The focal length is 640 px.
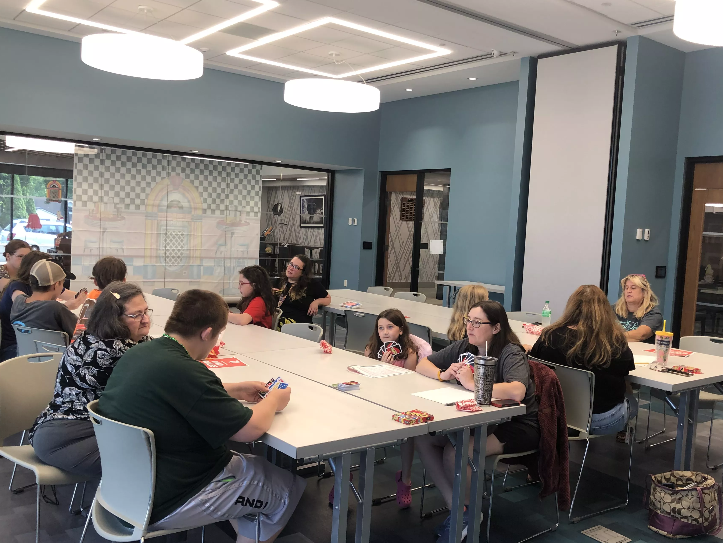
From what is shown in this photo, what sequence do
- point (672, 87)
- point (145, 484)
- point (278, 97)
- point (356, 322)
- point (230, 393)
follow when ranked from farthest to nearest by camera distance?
point (278, 97) → point (672, 87) → point (356, 322) → point (230, 393) → point (145, 484)

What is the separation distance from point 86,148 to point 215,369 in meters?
6.00

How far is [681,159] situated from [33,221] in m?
7.44

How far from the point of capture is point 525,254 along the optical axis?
7294 mm

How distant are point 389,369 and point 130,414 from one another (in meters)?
1.49

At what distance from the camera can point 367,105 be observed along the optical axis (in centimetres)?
583

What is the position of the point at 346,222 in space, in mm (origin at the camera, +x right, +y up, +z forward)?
(-240, 777, 10206)

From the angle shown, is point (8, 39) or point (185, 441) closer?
point (185, 441)

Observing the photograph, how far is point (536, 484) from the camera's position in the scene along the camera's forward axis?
3.74 metres

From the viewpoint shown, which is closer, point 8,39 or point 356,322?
point 356,322

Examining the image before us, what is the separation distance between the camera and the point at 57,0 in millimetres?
6103

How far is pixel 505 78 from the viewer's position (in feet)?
26.2

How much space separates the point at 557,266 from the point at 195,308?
5421 mm

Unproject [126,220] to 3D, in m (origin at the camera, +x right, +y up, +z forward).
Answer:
(-3.05, 0.66, 8.46)

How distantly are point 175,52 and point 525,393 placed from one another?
3.56m

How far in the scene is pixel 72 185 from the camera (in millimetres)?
8036

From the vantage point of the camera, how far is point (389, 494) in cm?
351

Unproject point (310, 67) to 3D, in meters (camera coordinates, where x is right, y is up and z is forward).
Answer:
(-0.64, 2.56, 8.17)

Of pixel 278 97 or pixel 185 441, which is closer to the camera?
pixel 185 441

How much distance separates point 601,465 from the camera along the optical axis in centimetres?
408

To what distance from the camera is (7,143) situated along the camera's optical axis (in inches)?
298

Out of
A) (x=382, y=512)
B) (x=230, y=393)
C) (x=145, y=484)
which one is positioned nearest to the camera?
(x=145, y=484)

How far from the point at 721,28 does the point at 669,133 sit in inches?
150
